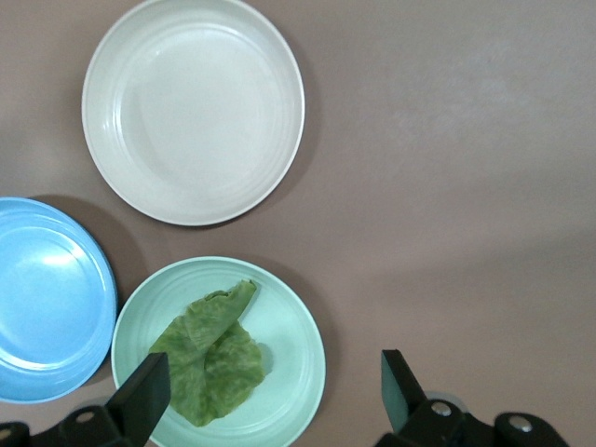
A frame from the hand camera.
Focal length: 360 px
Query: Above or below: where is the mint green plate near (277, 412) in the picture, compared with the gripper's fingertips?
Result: below
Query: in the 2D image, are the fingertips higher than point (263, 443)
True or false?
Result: true
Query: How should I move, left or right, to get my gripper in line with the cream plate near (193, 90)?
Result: left
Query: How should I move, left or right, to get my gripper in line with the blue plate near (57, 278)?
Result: left
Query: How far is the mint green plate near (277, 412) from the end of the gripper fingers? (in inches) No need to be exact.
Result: approximately 8in
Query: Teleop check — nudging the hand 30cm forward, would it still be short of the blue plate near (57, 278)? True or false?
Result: false
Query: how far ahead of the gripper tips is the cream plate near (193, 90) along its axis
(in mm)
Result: approximately 181mm
